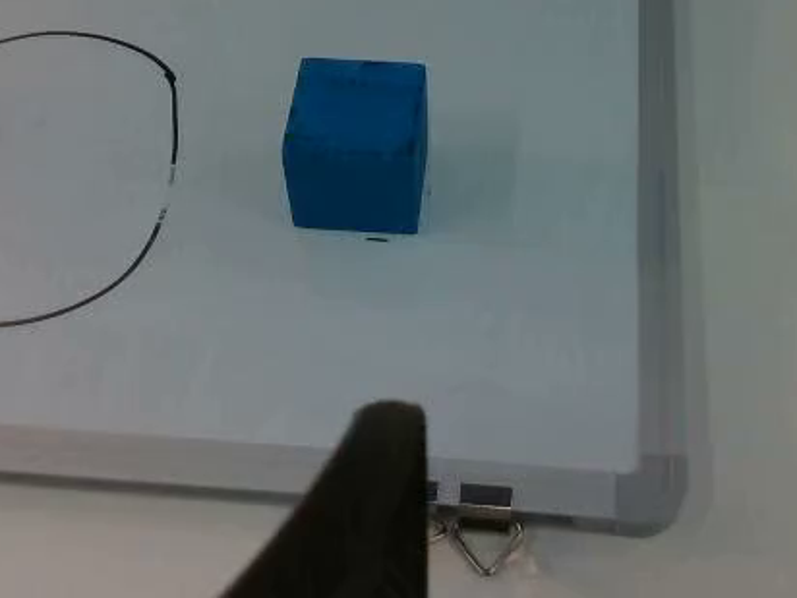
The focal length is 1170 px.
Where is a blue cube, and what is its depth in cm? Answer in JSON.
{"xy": [356, 124], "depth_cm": 43.7}
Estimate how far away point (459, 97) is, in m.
0.51
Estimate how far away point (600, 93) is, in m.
0.51
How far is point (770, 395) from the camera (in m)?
0.42
